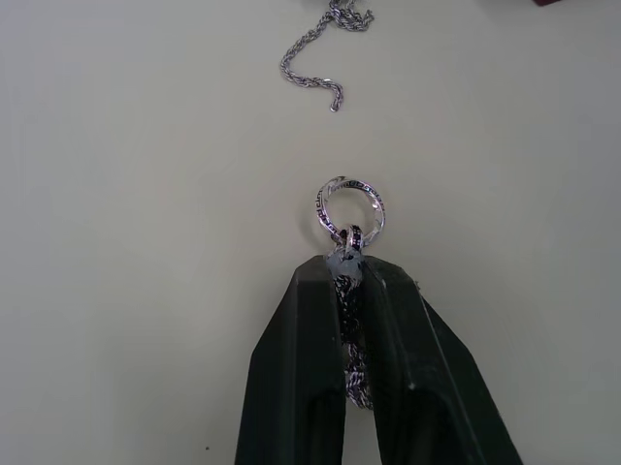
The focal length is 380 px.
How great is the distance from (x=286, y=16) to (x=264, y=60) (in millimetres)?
21

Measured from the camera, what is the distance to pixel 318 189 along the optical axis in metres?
0.11

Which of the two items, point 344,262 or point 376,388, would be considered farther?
point 344,262

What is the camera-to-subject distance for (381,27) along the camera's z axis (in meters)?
0.14

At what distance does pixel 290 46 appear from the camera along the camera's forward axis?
0.14m

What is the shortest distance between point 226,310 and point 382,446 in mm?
51

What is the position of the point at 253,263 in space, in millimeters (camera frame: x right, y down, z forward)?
(-16, 9, 106)

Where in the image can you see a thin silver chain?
(349, 291)

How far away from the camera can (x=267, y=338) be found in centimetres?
7.2

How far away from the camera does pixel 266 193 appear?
0.11 metres

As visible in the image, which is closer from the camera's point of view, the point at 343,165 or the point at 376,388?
the point at 376,388

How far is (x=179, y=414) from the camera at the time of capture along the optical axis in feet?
0.30

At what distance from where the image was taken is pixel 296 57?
135 mm

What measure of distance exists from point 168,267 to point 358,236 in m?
0.05

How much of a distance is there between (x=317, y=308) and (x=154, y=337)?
0.05m

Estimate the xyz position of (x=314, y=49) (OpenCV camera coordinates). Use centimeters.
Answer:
(0.2, -6.5, 13.6)

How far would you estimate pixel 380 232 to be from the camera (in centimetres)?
10.8

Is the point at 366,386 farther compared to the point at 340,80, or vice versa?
the point at 340,80
